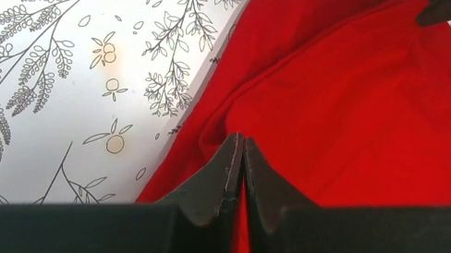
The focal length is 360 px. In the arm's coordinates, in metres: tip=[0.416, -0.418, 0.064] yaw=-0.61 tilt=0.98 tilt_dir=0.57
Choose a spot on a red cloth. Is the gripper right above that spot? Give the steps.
Red cloth: at (371, 109)
Where the gripper would land: (206, 135)
Gap right in the picture ≈ 0.113 m
Gap up in the picture ≈ 0.012 m
Picture right, in the arm's axes = (cos(yaw), sin(yaw)) = (cos(-0.61), sin(-0.61)) = (0.820, -0.573)
Picture up, in the arm's axes = (-sin(yaw), cos(yaw)) = (0.573, 0.820)
Move = gap right × picture right + gap up × picture up = 0.113 × (0.820, -0.573) + 0.012 × (0.573, 0.820) = (0.100, -0.055) m
Target = tip + move = (0.416, -0.418) + (0.100, -0.055) = (0.516, -0.473) m
Length of the move = √(0.100² + (-0.055)²) = 0.114 m
Lined up (within 0.02 m)? 0.114 ≥ 0.02, so no
